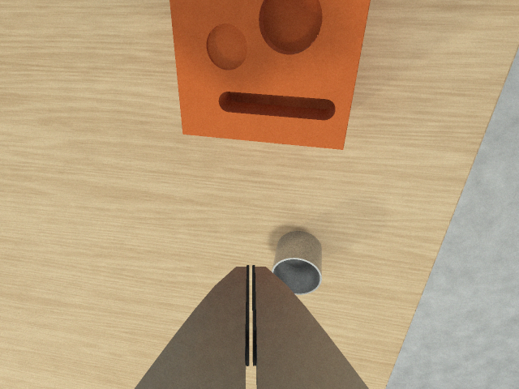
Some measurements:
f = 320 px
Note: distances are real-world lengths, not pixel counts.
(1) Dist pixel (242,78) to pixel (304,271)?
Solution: ~228 mm
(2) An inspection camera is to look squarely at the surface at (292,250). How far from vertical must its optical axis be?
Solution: ~89°
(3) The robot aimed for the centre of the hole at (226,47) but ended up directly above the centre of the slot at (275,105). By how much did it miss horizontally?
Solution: ~47 mm
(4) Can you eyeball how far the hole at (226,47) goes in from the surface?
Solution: ~4 mm
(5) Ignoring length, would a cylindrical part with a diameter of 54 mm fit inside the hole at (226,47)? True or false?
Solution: false
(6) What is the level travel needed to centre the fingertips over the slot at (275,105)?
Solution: ~27 mm
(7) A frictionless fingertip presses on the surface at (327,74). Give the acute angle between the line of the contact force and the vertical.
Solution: ~0°
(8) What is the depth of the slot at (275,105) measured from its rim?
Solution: ~27 mm
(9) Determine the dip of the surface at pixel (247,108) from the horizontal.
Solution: ~90°
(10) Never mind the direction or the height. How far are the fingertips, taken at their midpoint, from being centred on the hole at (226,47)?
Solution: ~73 mm
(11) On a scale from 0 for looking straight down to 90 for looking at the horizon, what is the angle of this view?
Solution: ~32°
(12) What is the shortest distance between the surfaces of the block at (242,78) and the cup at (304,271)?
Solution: ~124 mm
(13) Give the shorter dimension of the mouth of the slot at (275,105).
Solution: ~14 mm
